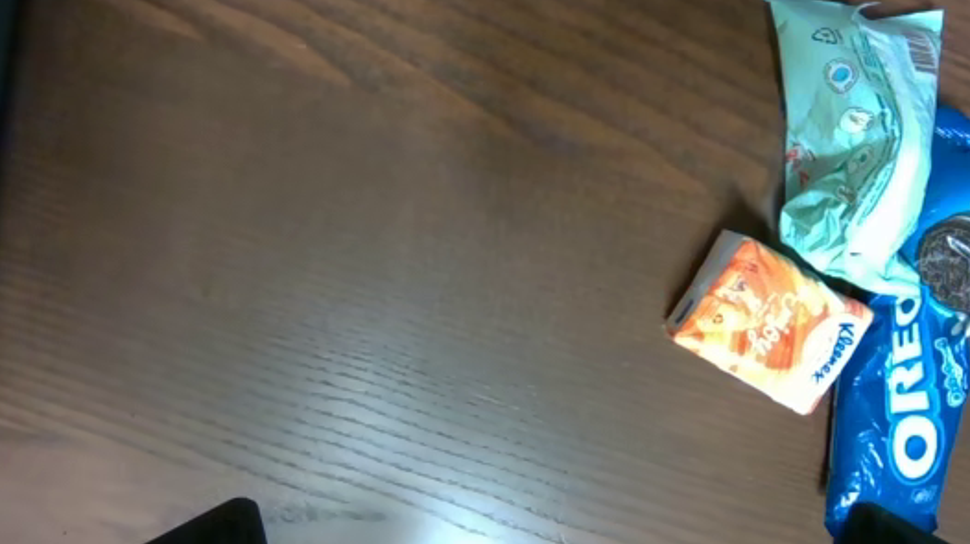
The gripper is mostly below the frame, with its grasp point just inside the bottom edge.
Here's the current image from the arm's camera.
the blue pack distance (gripper tips) (inches)	9.0
hand lateral shift for the pale teal foil packet seen at [860, 63] (inches)	right: 4.7
forward distance from fingertips along the gripper's axis to the pale teal foil packet seen at [860, 63] (inches)	7.0
L/R of the orange packet seen at [760, 319] w.r.t. gripper	right
fingertips to the orange packet seen at [760, 319] along approach axis (inches)	6.0
